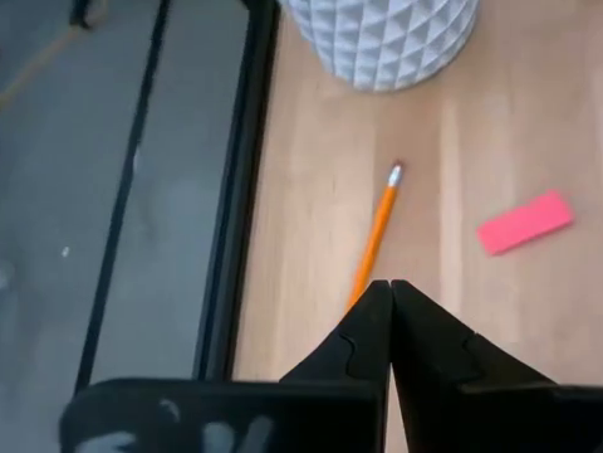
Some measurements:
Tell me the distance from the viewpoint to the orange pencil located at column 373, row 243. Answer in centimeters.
around 26.6 centimeters

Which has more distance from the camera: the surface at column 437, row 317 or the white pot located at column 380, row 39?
the white pot located at column 380, row 39

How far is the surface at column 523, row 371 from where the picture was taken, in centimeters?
around 5.7 centimeters

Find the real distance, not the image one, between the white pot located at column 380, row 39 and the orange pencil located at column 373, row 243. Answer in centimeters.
around 12.8 centimeters

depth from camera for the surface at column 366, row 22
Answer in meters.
around 0.237 meters

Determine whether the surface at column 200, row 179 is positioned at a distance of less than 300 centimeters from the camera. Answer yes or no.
yes

